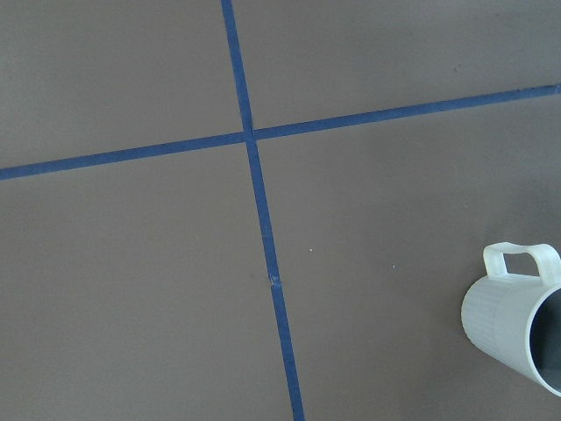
1. Determine whether the point at (114, 334) is positioned at a distance of less than 30 inches from the camera.
yes
2. Camera-to-point at (51, 338) range? Say it as you would aloud.
fourteen inches
3. Find the depth of the point at (236, 335). Say it as you would aloud.
fourteen inches
4. Camera-to-point at (310, 167) range? Say it as you would aloud.
fifteen inches
5. What's the distance to the point at (185, 158) from the camera position? Say it as you would aloud.
fourteen inches
6. From where this photo was taken, how far away is the point at (326, 137)? Say it as you would aloud.
fifteen inches
7. distance from camera to the point at (112, 331)? Say it as you would aloud.
fourteen inches
